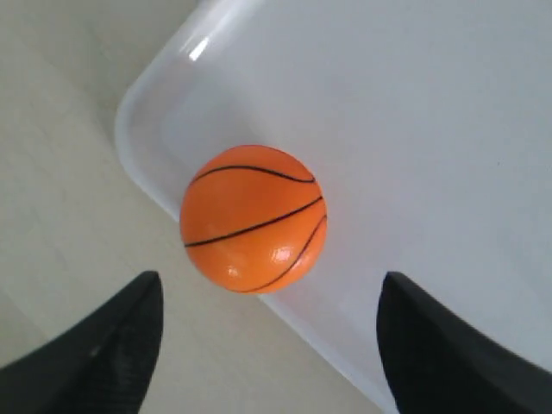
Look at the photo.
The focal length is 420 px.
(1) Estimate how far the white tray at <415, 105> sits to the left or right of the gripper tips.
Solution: Right 6.5 centimeters
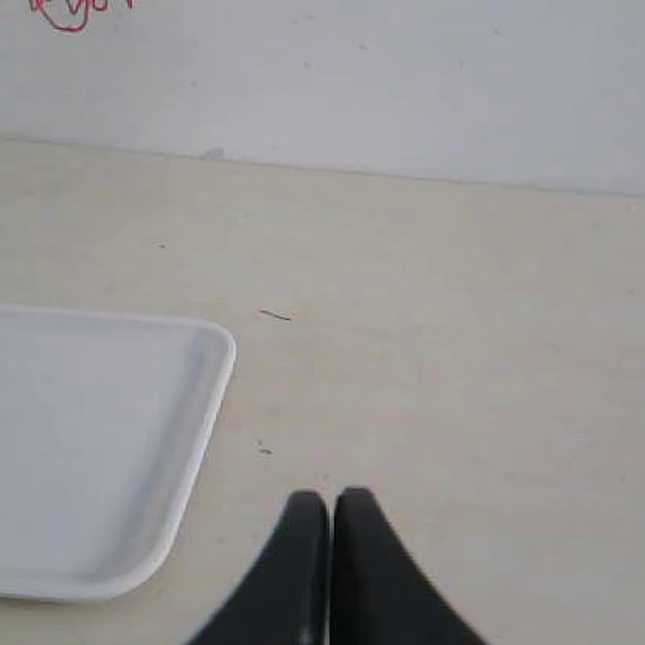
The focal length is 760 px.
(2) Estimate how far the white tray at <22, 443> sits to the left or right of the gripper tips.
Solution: Left 15.2 centimeters
